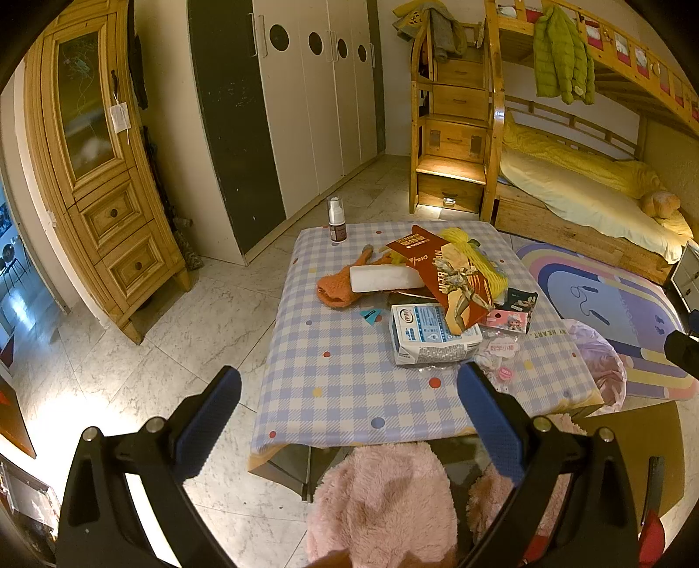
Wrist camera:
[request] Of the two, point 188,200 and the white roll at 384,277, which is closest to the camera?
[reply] white roll at 384,277
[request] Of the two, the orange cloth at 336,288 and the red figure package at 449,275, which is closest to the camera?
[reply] red figure package
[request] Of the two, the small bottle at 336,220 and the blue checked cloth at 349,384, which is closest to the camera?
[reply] blue checked cloth
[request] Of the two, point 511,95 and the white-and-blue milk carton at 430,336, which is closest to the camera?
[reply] white-and-blue milk carton at 430,336
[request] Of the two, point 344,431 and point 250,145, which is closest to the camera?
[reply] point 344,431
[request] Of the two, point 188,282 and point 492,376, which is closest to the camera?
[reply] point 492,376
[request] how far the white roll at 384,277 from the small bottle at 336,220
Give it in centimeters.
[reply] 21.4
